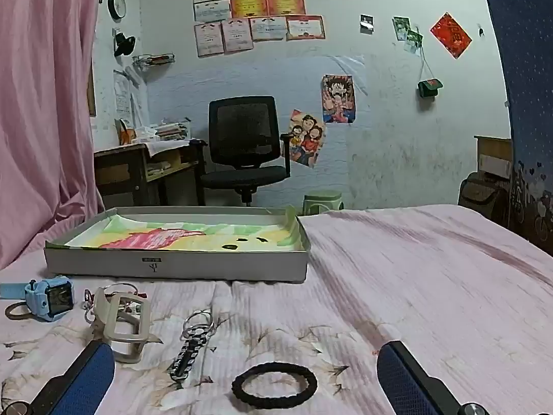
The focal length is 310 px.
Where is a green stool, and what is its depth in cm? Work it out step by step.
Pixel: (317, 201)
Endpoints: (303, 204), (341, 198)
Span in pixels = sqrt((341 - 303)**2 + (204 - 198)**2) = 38 px
Physical span ~ 25.8 cm
Depth = focal length * physical span / span in pixels = 310 * 25.8 / 38 = 210.5 cm
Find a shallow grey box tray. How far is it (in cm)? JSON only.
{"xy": [72, 261], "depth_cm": 35.6}
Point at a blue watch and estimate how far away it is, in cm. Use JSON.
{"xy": [50, 297], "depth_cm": 26.6}
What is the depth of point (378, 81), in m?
1.896
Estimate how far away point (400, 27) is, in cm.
170.4
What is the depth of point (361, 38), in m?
1.788
